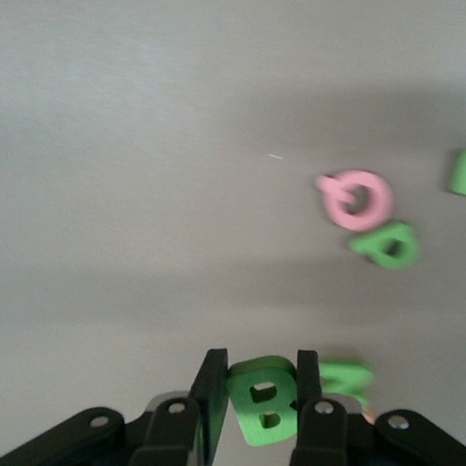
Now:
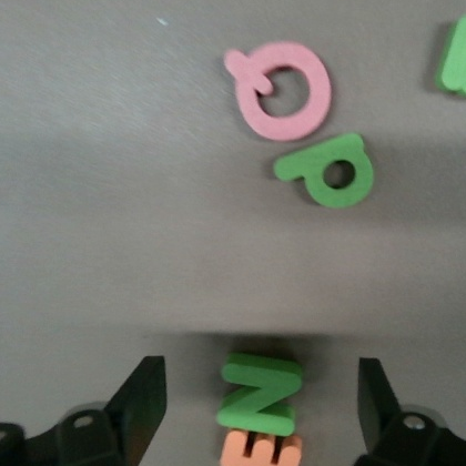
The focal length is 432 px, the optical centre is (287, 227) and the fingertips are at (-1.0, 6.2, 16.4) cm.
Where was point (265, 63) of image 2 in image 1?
[345, 184]
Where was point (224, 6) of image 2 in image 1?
[315, 145]
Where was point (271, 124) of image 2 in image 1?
[348, 219]
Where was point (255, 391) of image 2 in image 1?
[341, 383]
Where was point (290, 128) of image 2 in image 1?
[361, 221]
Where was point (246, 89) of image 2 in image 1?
[331, 199]
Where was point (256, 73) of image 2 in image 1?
[338, 190]
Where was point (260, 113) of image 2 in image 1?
[341, 213]
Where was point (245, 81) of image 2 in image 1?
[331, 194]
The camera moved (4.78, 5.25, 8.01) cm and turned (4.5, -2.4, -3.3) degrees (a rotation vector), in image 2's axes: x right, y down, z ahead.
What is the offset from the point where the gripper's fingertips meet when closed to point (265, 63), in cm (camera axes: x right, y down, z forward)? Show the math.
In image 1: (345, 184)
Lens distortion: small
Corrected for the turn = (345, 184) rotated by (-4.5, 2.4, 3.3) degrees = (365, 222)
Shift in y = 222 - 63 = 159 px
Pixels from centre = 222 - 227 = -5 px
Depth = (focal length × move down - pixels from centre × move ahead) / shift = (432 × 5.25 - (-5) × 8.01) / 159 = (2268 - (-40.05)) / 159 = 2308.05 / 159 = 14.5 cm
Right of the camera = (x - centre x) × depth / focal length = (265 - 287) × 14.5 / 432 = -0.7 cm
Down from the camera = (y - centre y) × depth / focal length = (63 - 227) × 14.5 / 432 = -5.5 cm
Offset = (right, down, depth) - fingertips = (-0.7, -5.5, 14.5) - (-1.0, 6.2, 16.4) = (0.3, -11.7, -1.9) cm
Between the fingers? no
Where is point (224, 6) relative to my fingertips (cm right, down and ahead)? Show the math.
In image 1: (315, 145)
Lens distortion: small
Corrected for the turn = (315, 145) rotated by (-4.5, 2.4, 3.3) degrees = (336, 182)
Shift in y = 182 - 6 = 176 px
Pixels from centre = 182 - 227 = -45 px
Depth = (focal length × move down - pixels from centre × move ahead) / shift = (432 × 5.25 - (-45) × 8.01) / 176 = (2268 - (-360.45)) / 176 = 2628.45 / 176 = 14.9 cm
Right of the camera = (x - centre x) × depth / focal length = (224 - 287) × 14.9 / 432 = -2.2 cm
Down from the camera = (y - centre y) × depth / focal length = (6 - 227) × 14.9 / 432 = -7.6 cm
Offset = (right, down, depth) - fingertips = (-2.2, -7.6, 14.9) - (-1.0, 6.2, 16.4) = (-1.2, -13.8, -1.5) cm
Between the fingers? no
